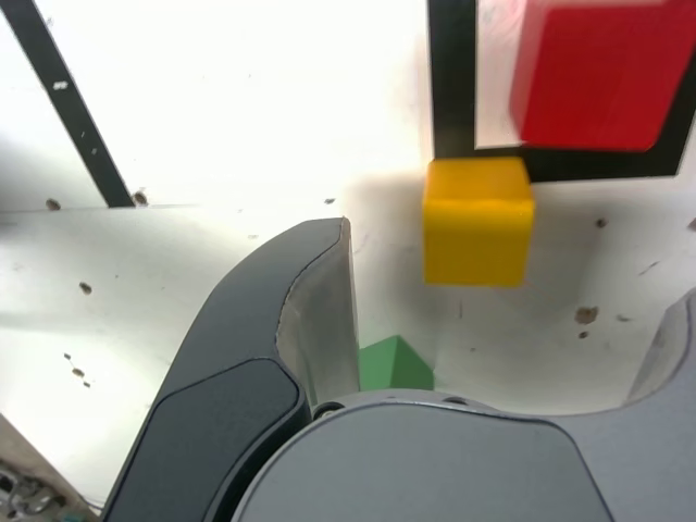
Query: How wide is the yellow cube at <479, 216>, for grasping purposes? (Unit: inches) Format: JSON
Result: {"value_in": 1.5}
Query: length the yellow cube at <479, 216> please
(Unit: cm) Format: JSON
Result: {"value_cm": 5.6}
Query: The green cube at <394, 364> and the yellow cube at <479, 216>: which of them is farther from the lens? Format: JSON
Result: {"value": "green cube"}
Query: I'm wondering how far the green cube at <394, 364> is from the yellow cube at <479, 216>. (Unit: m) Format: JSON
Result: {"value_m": 0.118}
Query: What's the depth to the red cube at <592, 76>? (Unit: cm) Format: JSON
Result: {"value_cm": 12.4}
